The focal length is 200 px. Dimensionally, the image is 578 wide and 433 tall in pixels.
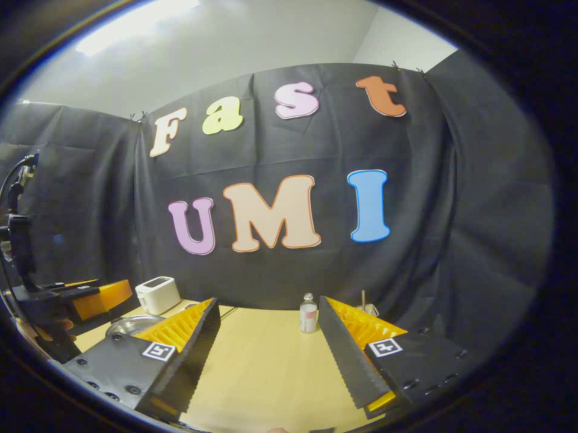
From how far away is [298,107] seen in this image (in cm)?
72.8

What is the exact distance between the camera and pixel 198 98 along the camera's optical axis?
2.627ft

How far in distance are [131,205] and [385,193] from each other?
133.9cm

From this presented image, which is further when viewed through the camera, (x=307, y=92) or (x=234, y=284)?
(x=234, y=284)

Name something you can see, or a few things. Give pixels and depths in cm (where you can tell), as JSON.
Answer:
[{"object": "small bottle", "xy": [308, 314], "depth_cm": 60.3}, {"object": "pot", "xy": [127, 326]}, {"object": "stick", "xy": [363, 296], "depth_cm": 66.1}]

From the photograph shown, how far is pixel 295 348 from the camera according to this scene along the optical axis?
52.4cm

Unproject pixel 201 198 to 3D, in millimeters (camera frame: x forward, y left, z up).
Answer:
(834, 402, 100)

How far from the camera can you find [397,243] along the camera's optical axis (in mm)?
713

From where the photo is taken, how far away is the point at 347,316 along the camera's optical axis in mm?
115

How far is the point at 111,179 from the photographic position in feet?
2.37

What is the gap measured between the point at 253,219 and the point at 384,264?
0.60 metres

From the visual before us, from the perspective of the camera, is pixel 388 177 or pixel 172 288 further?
pixel 172 288

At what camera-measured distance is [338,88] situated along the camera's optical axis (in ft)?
2.21

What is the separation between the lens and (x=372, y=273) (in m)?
0.75

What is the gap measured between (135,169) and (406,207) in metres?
1.47

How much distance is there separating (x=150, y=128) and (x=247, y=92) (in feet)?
2.17

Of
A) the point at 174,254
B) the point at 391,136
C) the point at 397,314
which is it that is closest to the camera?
the point at 391,136

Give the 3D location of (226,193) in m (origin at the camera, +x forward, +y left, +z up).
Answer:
(0.807, 0.269, 0.113)
